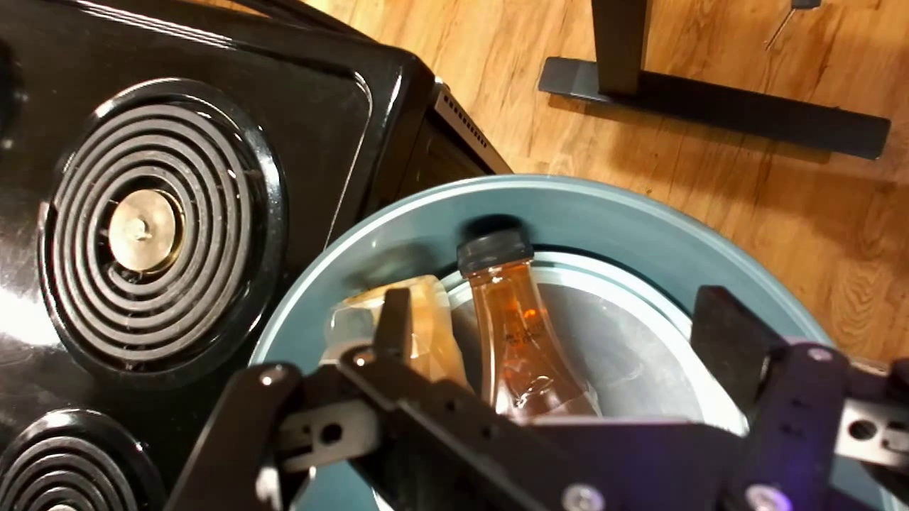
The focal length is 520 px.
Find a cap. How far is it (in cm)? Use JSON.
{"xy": [494, 253], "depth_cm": 26.9}
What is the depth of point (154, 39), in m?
0.409
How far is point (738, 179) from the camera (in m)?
1.088
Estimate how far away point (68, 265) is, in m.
0.404
